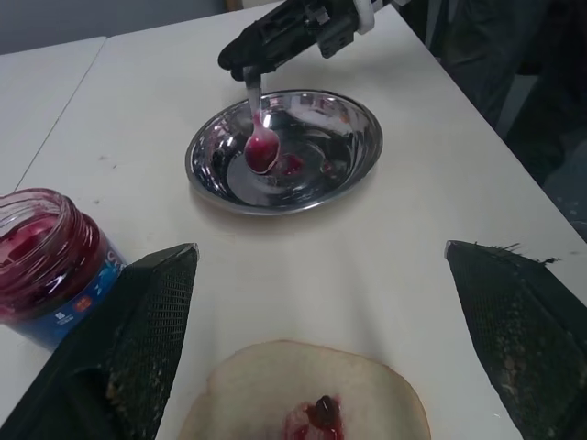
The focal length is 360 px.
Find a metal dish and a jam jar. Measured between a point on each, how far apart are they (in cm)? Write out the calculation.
Metal dish: at (331, 137), depth ≈ 27.7 cm
Jam jar: at (60, 263), depth ≈ 14.3 cm
Difference in the image plane ≈ 14.7 cm
Depth difference = 27.7 - 14.3 = 13.4 cm
Distance = √(difference in the image plane² + depth difference²) = √(14.7² + 13.4²) = 19.9 cm
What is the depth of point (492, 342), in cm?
8.0
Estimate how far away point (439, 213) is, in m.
0.223
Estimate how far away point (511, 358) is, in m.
0.073
